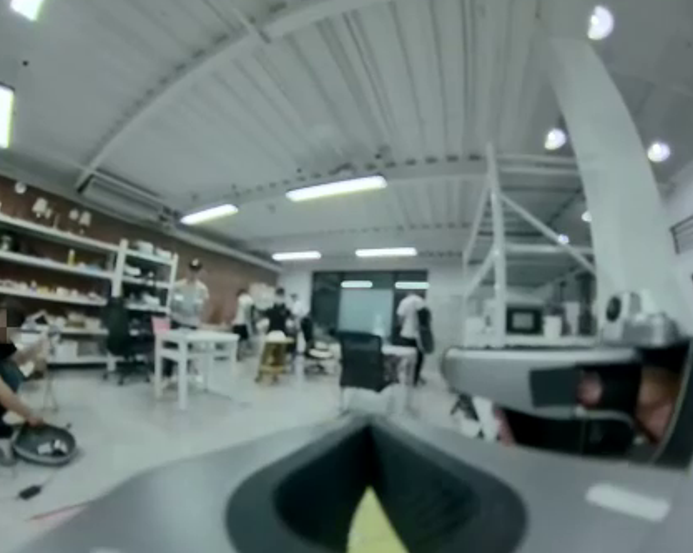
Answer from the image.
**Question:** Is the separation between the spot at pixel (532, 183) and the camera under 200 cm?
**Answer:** Yes.

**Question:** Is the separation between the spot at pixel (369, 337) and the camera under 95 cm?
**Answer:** No.

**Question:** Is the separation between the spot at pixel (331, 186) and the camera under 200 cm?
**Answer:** No.

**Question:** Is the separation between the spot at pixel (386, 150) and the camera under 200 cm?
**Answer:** No.

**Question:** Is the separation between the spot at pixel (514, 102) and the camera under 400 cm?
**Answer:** Yes.

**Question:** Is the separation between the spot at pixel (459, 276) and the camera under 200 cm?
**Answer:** No.

